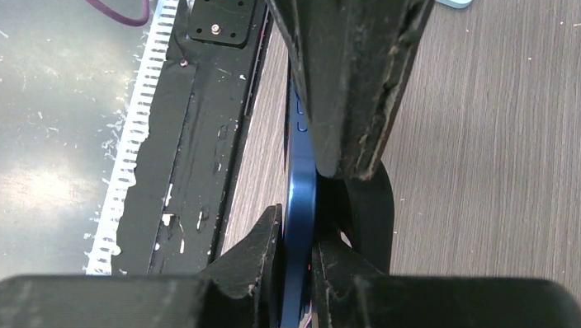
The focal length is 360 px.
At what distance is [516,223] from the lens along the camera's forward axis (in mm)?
349

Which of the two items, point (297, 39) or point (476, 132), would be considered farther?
point (476, 132)

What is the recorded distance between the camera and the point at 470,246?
35.0 cm

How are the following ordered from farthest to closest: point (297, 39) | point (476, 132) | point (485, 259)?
point (476, 132), point (485, 259), point (297, 39)

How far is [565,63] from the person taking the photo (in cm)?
37.5

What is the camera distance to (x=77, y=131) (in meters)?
0.410

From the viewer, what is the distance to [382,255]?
0.342ft

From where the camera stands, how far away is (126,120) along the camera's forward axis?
1.336ft

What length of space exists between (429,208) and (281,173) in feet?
0.518

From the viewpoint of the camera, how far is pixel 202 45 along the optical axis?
0.416 meters

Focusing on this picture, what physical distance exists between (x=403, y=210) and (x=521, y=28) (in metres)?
0.243

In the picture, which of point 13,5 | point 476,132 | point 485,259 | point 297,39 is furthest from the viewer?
point 13,5

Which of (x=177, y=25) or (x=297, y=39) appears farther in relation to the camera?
(x=177, y=25)

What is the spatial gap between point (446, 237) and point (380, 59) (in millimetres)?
345

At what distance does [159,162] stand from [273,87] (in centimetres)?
15.0

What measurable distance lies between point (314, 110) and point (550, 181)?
0.382 meters

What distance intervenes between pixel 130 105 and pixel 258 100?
0.145 m

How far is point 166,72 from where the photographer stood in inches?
16.26

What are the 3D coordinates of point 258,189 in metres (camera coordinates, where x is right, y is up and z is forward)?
(-0.034, -0.027, 0.382)

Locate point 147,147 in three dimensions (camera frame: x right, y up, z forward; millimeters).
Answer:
(-157, 18, 399)

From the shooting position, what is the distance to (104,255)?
0.381 metres

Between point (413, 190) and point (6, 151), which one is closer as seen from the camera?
point (413, 190)

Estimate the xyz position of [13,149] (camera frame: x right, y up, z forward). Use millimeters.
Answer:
(-314, 16, 413)
